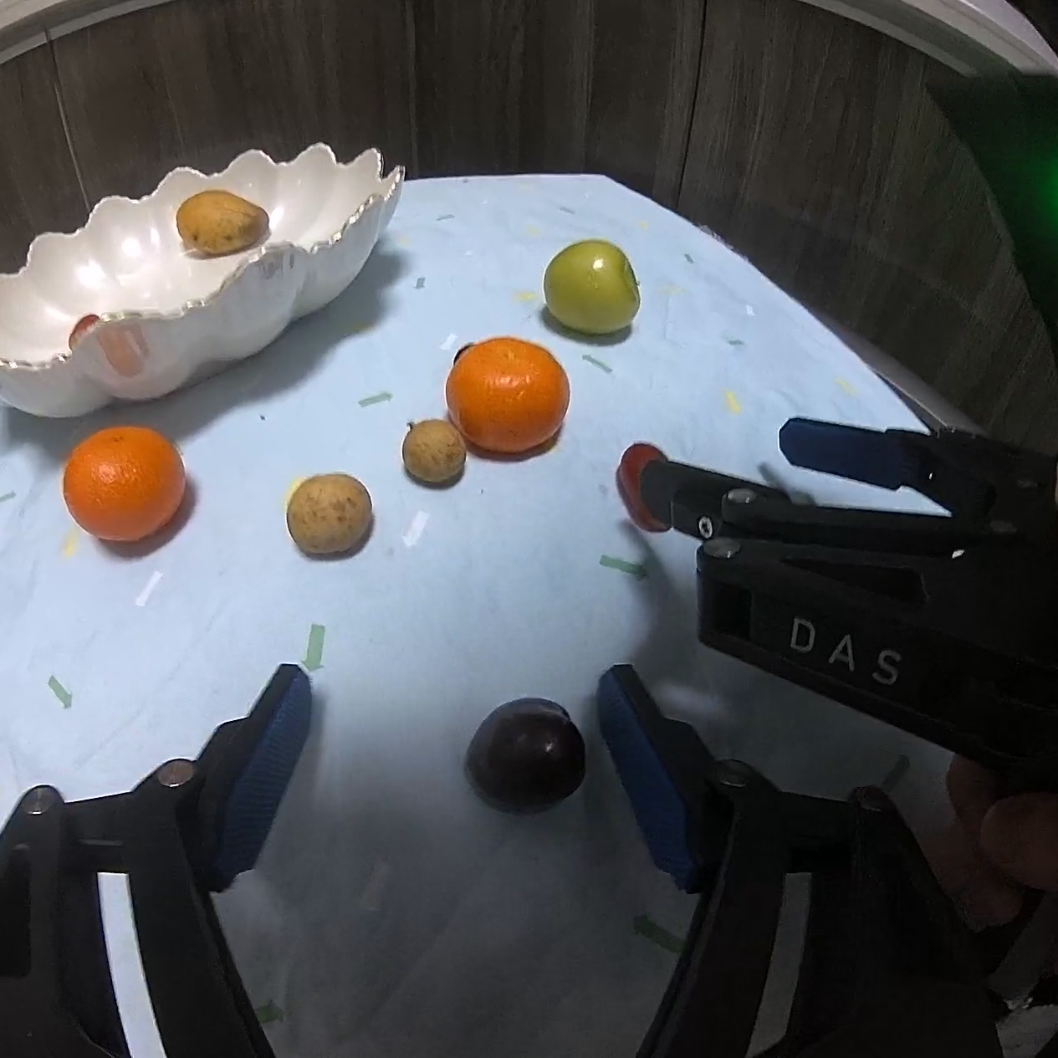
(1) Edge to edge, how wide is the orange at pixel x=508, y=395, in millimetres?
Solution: Around 43 millimetres, I'd say.
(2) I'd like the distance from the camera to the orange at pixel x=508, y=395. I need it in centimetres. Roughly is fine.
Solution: Somewhere near 17 centimetres.
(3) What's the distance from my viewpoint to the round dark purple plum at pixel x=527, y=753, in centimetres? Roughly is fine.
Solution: Roughly 11 centimetres.
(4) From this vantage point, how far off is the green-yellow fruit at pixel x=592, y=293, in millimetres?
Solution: It's about 209 millimetres away.
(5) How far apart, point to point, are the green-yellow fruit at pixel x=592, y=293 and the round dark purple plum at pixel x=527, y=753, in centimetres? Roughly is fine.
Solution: It's about 20 centimetres.
